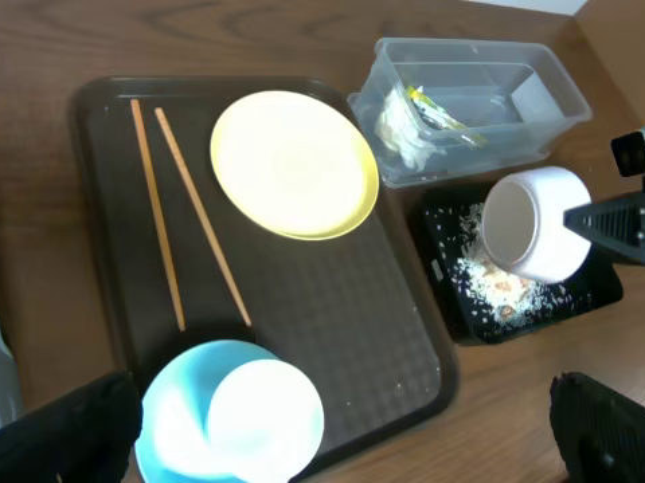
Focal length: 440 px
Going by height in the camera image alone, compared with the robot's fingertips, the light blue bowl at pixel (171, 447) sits lower.
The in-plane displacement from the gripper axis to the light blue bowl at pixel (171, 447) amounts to 13 centimeters left and 21 centimeters down.
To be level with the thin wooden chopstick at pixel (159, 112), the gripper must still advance 38 centimeters.
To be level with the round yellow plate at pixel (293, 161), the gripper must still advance 40 centimeters.
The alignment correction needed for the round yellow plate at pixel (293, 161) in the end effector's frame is 5 centimeters left and 6 centimeters down.
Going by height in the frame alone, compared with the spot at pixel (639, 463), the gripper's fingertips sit higher.
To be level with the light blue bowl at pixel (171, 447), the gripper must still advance 15 centimeters.
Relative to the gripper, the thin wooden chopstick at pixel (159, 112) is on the left.
